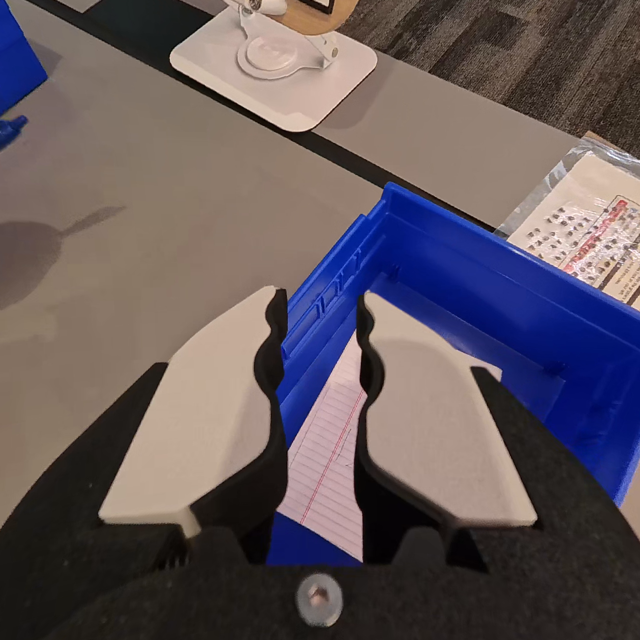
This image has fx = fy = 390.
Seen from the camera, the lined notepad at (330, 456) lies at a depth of 30.8 centimeters.
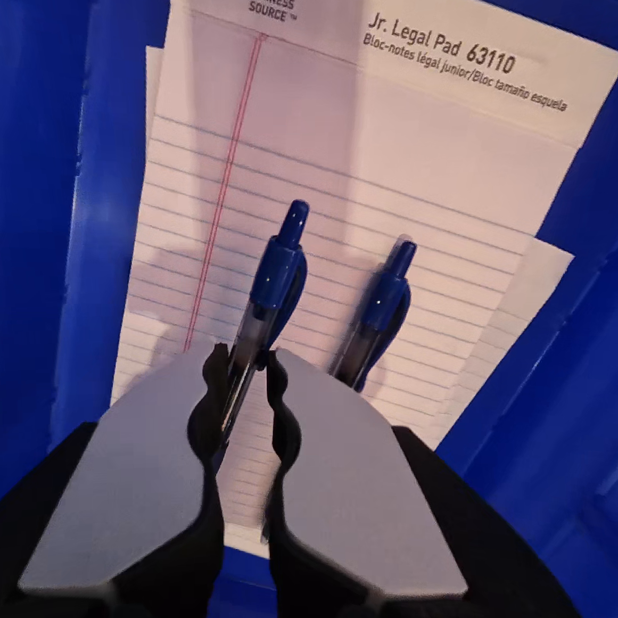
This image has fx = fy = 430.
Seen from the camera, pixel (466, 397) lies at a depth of 18.2 centimeters.
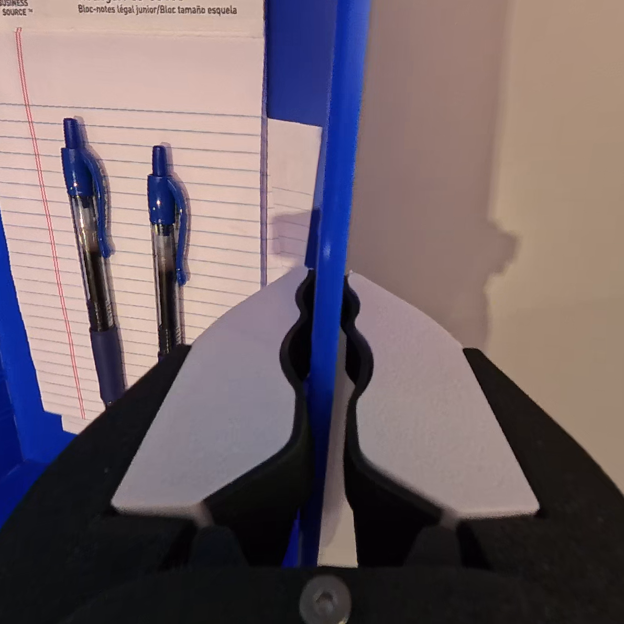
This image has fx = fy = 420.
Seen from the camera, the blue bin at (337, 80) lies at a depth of 7.7 centimeters.
